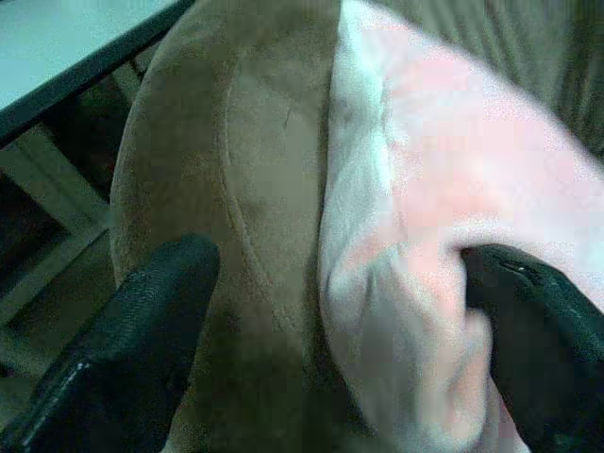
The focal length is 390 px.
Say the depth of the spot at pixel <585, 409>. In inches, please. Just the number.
2.7
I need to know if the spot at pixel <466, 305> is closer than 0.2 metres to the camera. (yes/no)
yes
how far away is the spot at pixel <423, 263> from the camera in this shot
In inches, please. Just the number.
3.5
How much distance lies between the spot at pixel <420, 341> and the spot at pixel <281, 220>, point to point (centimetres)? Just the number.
16.2
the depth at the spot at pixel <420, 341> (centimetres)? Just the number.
8.1
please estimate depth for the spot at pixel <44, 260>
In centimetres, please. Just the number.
107.3
